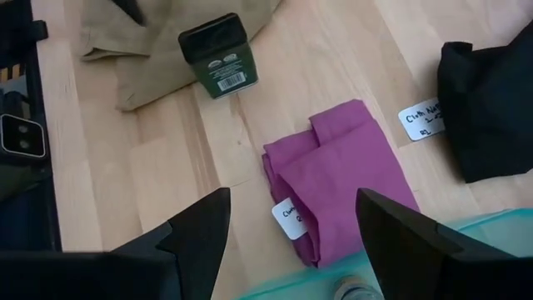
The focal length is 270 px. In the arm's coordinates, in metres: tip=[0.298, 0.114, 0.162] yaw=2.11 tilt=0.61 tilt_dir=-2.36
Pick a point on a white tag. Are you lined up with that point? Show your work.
White tag: pixel (287, 217)
Going straight down, the gripper lands at: (305, 206)
Offset right in the image ≈ -0.017 m
Offset up in the image ≈ -0.009 m
Image right, in the arm's axes = (cos(yaw), sin(yaw)) = (cos(2.11), sin(2.11)) = (-0.513, 0.858)
Image up, in the arm's axes = (-sin(yaw), cos(yaw)) = (-0.858, -0.513)
Move = offset right * image right + offset up * image up = -0.017 * (-0.513, 0.858) + (-0.009) * (-0.858, -0.513) = (0.016, -0.010) m
Target = tip + move = (0.298, 0.114) + (0.016, -0.010) = (0.314, 0.104) m
Length of the move = sqrt(0.016^2 + (-0.010)^2) = 0.019 m
Lined up (within 0.02 m)? 0.019 < 0.02, so yes
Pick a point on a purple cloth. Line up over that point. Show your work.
Purple cloth: pixel (334, 159)
Going straight down, the gripper lands at: (305, 206)
Offset right in the image ≈ 0.027 m
Offset up in the image ≈ 0.041 m
Image right, in the arm's axes = (cos(yaw), sin(yaw)) = (cos(2.11), sin(2.11)) = (-0.513, 0.858)
Image up, in the arm's axes = (-sin(yaw), cos(yaw)) = (-0.858, -0.513)
Move = offset right * image right + offset up * image up = 0.027 * (-0.513, 0.858) + 0.041 * (-0.858, -0.513) = (-0.049, 0.002) m
Target = tip + move = (0.298, 0.114) + (-0.049, 0.002) = (0.249, 0.116) m
Length of the move = sqrt((-0.049)^2 + 0.002^2) = 0.049 m
Lined up before moving (within 0.02 m)? 0.049 >= 0.02, so no
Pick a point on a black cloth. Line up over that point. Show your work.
Black cloth: pixel (485, 76)
Going straight down, the gripper lands at: (305, 206)
Offset right in the image ≈ 0.161 m
Offset up in the image ≈ 0.112 m
Image right, in the arm's axes = (cos(yaw), sin(yaw)) = (cos(2.11), sin(2.11)) = (-0.513, 0.858)
Image up, in the arm's axes = (-sin(yaw), cos(yaw)) = (-0.858, -0.513)
Move = offset right * image right + offset up * image up = 0.161 * (-0.513, 0.858) + 0.112 * (-0.858, -0.513) = (-0.179, 0.081) m
Target = tip + move = (0.298, 0.114) + (-0.179, 0.081) = (0.119, 0.195) m
Length of the move = sqrt((-0.179)^2 + 0.081^2) = 0.196 m
Lined up before moving (within 0.02 m)? 0.196 >= 0.02, so no
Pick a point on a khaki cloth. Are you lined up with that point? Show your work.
Khaki cloth: pixel (154, 72)
Going straight down, the gripper lands at: (305, 206)
Offset right in the image ≈ -0.162 m
Offset up in the image ≈ 0.147 m
Image right, in the arm's axes = (cos(yaw), sin(yaw)) = (cos(2.11), sin(2.11)) = (-0.513, 0.858)
Image up, in the arm's axes = (-sin(yaw), cos(yaw)) = (-0.858, -0.513)
Move = offset right * image right + offset up * image up = -0.162 * (-0.513, 0.858) + 0.147 * (-0.858, -0.513) = (-0.043, -0.214) m
Target = tip + move = (0.298, 0.114) + (-0.043, -0.214) = (0.255, -0.100) m
Length of the move = sqrt((-0.043)^2 + (-0.214)^2) = 0.218 m
Lined up (within 0.02 m)? 0.218 >= 0.02, so no
